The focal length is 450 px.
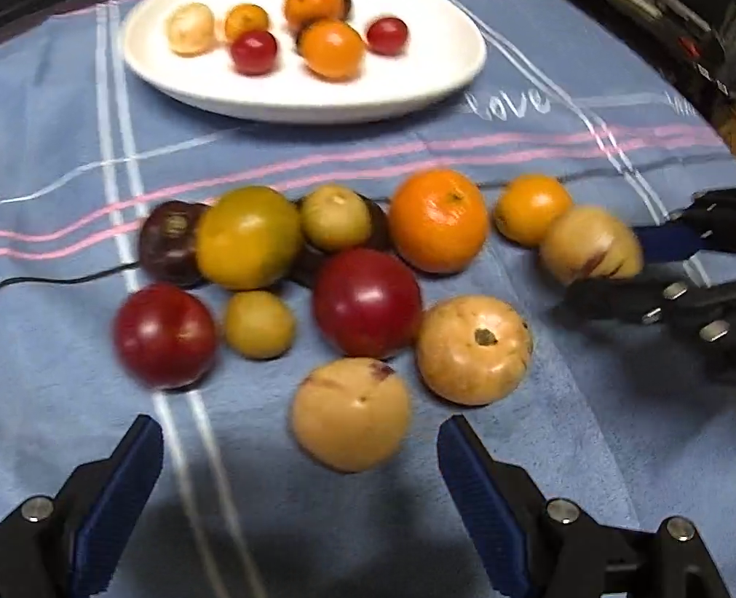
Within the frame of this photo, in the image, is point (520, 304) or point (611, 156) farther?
point (611, 156)

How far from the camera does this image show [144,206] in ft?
0.645

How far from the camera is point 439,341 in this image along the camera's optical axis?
0.531 feet

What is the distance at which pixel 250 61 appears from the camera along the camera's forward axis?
24.4 centimetres

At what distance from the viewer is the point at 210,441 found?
153 mm

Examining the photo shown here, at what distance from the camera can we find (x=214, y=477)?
146 millimetres

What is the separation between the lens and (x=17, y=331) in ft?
0.503

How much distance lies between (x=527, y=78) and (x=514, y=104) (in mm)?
48

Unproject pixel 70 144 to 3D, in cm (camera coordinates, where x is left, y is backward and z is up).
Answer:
(17.5, -21.4, 9.5)

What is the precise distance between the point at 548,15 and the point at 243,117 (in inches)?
14.92

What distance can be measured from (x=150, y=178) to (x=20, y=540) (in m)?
0.197

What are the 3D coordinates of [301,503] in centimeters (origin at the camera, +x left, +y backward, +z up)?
(2.2, -14.7, -7.3)

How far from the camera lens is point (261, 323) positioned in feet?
0.526

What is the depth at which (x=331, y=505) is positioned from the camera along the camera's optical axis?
148 mm

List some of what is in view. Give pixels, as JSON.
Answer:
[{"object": "white plate", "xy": [436, 73]}]

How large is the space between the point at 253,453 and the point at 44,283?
0.125 metres

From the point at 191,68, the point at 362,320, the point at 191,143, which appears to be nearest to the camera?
the point at 362,320
